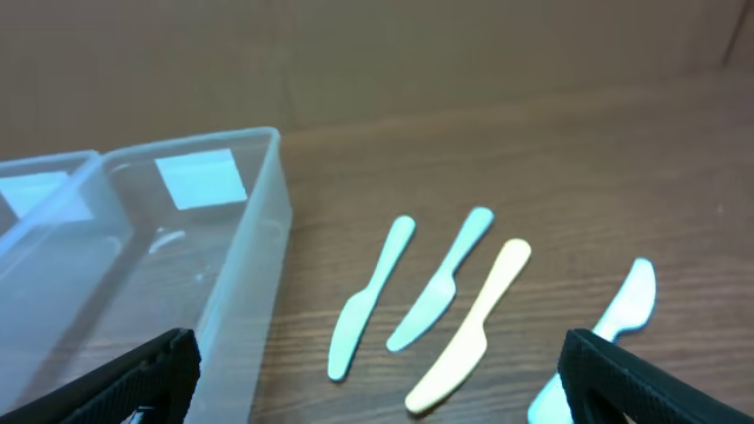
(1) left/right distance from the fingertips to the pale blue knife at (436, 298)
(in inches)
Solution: Right by 1.9 inches
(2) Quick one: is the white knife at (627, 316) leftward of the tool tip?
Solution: No
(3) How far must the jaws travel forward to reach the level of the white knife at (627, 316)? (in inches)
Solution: 5.5 inches
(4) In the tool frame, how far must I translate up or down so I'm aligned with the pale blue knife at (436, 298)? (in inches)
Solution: Down by 4.6 inches
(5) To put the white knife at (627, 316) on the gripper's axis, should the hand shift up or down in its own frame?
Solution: Down
